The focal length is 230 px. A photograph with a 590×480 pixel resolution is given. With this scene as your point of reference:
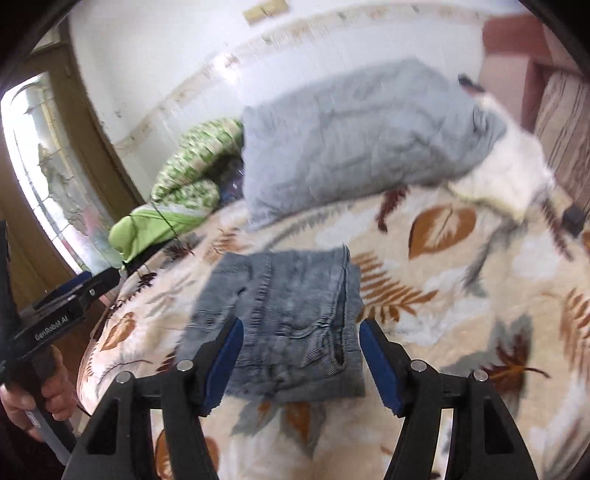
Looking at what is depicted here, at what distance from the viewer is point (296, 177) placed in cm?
45.9

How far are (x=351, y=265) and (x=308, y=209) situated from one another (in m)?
0.254

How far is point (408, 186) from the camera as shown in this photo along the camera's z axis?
0.429 m

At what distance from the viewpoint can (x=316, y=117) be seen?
1.502 ft

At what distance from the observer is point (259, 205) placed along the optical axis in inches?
20.59

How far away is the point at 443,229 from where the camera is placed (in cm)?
32.1

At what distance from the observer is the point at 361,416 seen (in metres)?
0.174

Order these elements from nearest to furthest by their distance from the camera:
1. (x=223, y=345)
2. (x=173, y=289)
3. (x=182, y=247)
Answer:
(x=223, y=345) → (x=173, y=289) → (x=182, y=247)

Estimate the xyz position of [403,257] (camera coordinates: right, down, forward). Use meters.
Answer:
(0.155, -0.004, 0.312)

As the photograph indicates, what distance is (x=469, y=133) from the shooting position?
0.937ft

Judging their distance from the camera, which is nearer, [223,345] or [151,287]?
[223,345]

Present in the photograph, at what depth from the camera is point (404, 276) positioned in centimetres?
28.5

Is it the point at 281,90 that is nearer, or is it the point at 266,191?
the point at 266,191

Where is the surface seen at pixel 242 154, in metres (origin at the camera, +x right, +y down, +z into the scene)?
(-0.159, -0.298, 0.577)

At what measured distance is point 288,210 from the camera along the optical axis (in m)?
0.515

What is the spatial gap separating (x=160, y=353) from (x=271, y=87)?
3.061 ft

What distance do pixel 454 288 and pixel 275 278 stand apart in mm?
234

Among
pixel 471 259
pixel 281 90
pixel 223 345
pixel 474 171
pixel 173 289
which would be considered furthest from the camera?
pixel 281 90

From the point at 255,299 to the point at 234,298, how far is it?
41 mm

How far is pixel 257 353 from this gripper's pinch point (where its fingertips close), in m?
0.114

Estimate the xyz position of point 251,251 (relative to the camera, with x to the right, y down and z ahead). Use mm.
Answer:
(-103, -20, 481)

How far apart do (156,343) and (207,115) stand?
3.069 feet

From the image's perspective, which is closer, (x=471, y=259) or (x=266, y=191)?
(x=471, y=259)

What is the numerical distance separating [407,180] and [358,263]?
0.227 meters

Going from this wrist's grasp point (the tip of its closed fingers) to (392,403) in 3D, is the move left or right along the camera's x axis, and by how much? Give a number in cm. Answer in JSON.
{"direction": "right", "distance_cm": 3.2}

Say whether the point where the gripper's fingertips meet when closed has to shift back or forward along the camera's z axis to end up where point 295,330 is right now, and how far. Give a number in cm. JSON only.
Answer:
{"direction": "forward", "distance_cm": 10.5}

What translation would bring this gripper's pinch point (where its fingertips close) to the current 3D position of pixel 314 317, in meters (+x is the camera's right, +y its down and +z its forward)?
(0.015, 0.024, 0.104)
